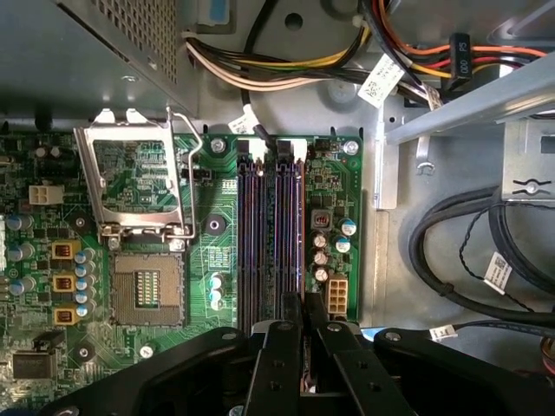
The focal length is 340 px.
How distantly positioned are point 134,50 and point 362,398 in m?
0.118

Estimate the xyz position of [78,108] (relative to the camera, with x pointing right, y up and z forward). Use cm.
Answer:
(-9.8, 5.1, 16.7)

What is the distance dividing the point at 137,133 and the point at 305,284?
115mm

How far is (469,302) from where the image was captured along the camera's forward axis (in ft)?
0.630

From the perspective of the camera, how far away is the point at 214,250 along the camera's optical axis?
0.625 ft

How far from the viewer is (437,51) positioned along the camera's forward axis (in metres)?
0.162

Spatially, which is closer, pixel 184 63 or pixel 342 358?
pixel 342 358

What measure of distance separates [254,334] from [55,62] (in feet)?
0.356

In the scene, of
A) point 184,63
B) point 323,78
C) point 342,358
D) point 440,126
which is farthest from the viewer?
point 323,78

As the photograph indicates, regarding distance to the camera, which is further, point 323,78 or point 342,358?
point 323,78

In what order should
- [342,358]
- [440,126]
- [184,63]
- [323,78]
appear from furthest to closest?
1. [323,78]
2. [184,63]
3. [440,126]
4. [342,358]

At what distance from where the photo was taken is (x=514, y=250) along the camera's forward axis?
17.3 cm

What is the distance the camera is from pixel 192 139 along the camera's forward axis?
182 millimetres

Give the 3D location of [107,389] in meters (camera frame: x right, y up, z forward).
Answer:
(-0.041, -0.042, 0.080)

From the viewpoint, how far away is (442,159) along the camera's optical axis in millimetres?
201

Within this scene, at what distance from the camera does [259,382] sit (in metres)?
0.083

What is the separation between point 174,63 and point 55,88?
4.9cm

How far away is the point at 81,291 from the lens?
18.8cm

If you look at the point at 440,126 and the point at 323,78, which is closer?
the point at 440,126

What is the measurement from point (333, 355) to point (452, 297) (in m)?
0.130

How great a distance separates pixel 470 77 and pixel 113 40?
0.496ft

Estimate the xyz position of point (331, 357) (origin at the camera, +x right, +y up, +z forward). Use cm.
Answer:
(1.5, -4.2, 9.7)

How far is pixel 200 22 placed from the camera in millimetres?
190
